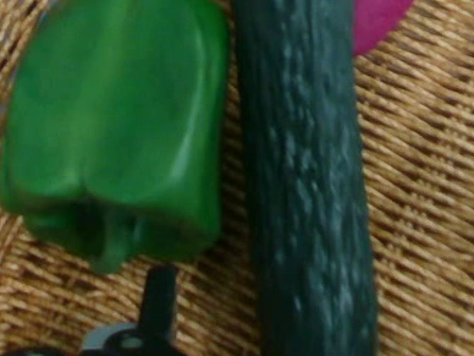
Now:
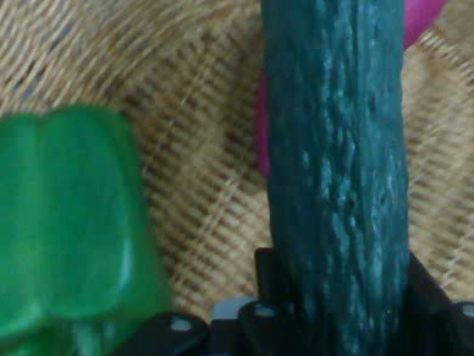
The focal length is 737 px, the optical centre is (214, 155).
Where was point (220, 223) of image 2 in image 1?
hidden
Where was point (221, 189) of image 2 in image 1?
hidden
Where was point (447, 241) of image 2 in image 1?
out of view
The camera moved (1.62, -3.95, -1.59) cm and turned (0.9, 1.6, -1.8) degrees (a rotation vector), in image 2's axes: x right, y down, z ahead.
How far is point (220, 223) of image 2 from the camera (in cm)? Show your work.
In image 1: hidden, so can't triangulate
Depth ≈ 27.9 cm
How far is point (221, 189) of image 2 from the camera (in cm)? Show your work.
In image 1: hidden, so can't triangulate
Depth ≈ 28.4 cm
